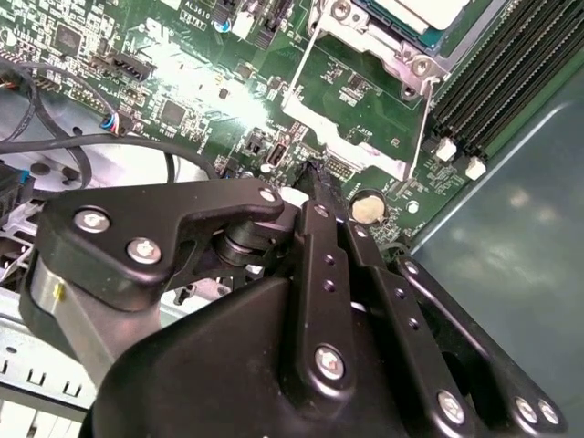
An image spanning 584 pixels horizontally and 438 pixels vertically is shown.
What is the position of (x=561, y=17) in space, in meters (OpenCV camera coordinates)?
(0.123, -0.090, 0.162)

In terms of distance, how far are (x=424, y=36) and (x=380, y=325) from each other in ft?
0.46

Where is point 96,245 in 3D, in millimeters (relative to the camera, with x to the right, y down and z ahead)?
(-37, 5, 68)

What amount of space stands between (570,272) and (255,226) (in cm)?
21.4

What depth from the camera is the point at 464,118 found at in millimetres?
185

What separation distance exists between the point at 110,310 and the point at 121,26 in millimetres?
157

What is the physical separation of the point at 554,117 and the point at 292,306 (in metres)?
0.18

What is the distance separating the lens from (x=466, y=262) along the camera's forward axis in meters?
0.21

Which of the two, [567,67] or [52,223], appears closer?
[52,223]

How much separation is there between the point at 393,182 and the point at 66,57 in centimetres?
18.7

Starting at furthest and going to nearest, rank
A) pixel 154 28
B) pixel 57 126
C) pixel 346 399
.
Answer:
pixel 57 126, pixel 154 28, pixel 346 399

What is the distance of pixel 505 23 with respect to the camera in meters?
0.16

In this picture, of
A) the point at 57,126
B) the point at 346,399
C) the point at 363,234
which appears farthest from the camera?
the point at 57,126

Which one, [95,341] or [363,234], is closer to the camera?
[95,341]

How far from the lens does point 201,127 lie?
0.652ft

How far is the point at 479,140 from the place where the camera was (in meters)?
0.19

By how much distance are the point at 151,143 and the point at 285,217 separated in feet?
0.36

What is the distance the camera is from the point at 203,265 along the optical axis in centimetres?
10.9

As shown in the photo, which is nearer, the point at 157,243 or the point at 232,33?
the point at 157,243

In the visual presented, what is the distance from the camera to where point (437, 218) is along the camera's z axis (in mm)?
222

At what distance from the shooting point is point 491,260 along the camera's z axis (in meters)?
0.21

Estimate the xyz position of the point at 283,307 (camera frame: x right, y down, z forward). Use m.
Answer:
(-0.002, 0.021, 0.084)

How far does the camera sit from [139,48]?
0.18m
